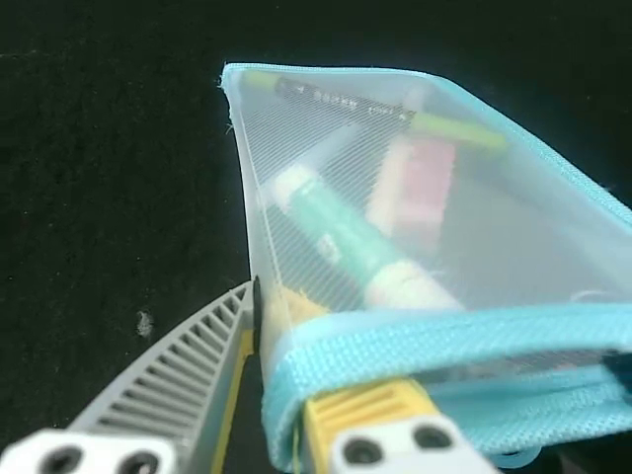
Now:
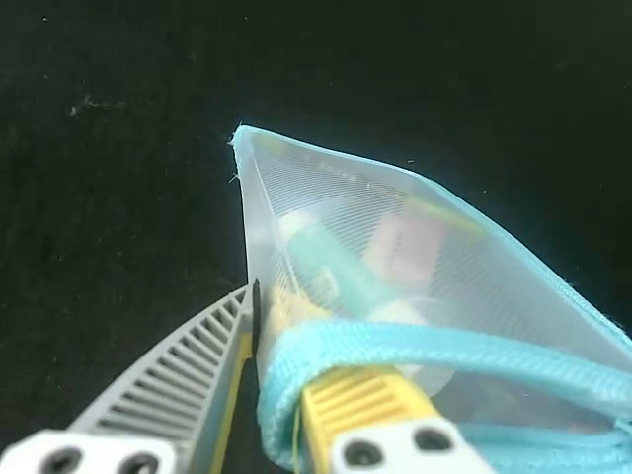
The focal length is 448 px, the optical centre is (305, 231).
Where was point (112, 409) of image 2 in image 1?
on the gripper
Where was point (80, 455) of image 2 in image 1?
on the gripper
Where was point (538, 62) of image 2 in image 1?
out of view
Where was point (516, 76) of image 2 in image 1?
out of view
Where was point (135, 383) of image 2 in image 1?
on the gripper
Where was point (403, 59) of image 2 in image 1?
out of view
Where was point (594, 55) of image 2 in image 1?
out of view
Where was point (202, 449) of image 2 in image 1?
on the gripper
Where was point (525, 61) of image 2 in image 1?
out of view
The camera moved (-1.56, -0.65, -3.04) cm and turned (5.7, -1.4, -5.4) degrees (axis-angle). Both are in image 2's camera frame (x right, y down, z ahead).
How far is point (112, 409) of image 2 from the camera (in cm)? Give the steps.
Same point in image 1: it moves with the camera, so can't triangulate
Depth by eye ≈ 8.8 cm
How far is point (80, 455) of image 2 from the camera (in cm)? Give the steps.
Same point in image 1: it moves with the camera, so can't triangulate
Depth by eye ≈ 6.9 cm
